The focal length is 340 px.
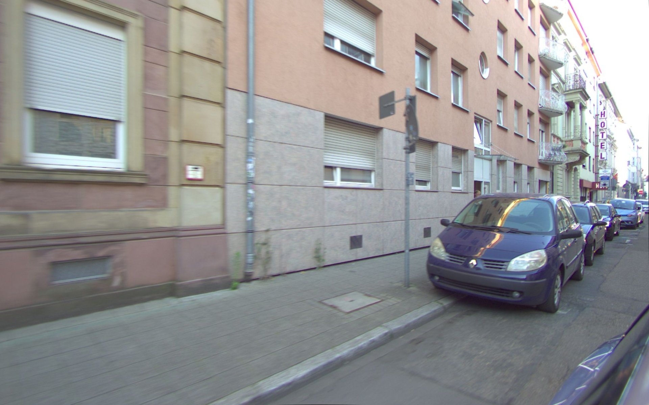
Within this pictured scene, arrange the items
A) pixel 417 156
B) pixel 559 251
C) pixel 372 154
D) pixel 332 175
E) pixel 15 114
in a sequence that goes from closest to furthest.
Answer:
1. pixel 15 114
2. pixel 559 251
3. pixel 332 175
4. pixel 372 154
5. pixel 417 156

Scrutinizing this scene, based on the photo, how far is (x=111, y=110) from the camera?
4362 millimetres

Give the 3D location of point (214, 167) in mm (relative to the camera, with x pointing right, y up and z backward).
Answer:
(-1577, 454, -5020)

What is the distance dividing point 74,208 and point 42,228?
38 centimetres

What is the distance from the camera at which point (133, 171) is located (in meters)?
4.35

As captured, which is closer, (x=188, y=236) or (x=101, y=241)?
(x=101, y=241)

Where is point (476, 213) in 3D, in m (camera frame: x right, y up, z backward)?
(2.65, -0.25, -5.67)

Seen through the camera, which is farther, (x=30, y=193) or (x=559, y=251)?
(x=559, y=251)

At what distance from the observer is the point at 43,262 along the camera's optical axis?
12.0ft

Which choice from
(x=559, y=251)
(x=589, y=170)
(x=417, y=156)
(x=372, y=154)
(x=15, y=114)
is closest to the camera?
(x=15, y=114)

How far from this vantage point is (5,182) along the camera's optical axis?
3558 millimetres

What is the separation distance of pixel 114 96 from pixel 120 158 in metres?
0.78

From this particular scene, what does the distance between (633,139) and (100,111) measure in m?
90.5

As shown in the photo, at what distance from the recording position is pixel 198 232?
189 inches

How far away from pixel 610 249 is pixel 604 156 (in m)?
31.0

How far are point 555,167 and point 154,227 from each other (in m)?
25.0

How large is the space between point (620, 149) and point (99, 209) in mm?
63780

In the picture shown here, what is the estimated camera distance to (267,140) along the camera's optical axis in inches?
226

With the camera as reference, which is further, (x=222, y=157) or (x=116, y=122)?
(x=222, y=157)

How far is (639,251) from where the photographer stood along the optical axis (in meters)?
9.97

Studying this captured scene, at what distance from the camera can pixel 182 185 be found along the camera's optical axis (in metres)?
4.76

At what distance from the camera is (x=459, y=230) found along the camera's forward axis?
523 centimetres

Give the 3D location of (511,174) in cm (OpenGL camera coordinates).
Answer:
(839, 103, -1471)
